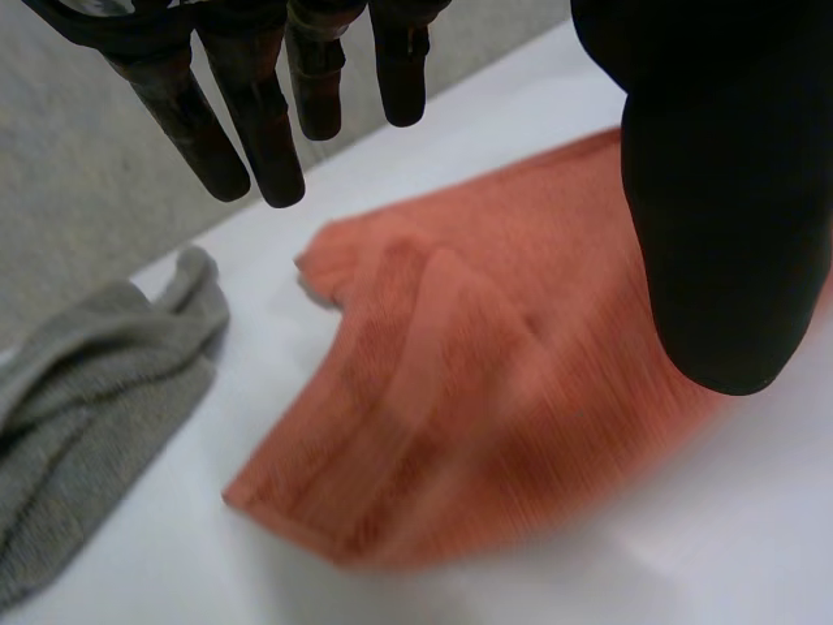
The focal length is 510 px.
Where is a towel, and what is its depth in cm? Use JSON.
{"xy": [111, 376], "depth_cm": 27.3}
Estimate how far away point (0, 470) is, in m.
0.235
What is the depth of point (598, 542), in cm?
16.2
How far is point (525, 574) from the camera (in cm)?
16.2
